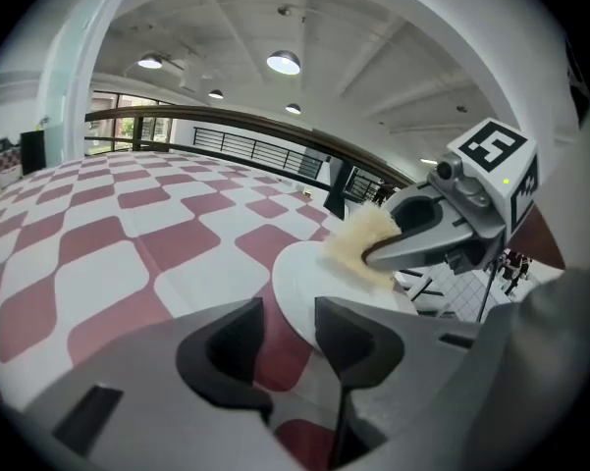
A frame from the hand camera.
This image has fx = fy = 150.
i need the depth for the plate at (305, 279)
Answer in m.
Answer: 0.157 m
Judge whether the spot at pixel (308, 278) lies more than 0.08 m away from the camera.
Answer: yes
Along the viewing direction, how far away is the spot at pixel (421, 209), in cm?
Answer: 13.5 cm
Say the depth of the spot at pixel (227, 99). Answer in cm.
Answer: 405.5 cm
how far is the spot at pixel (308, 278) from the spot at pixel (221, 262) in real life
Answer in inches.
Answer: 3.7 in
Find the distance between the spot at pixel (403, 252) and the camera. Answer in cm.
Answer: 11.5 cm
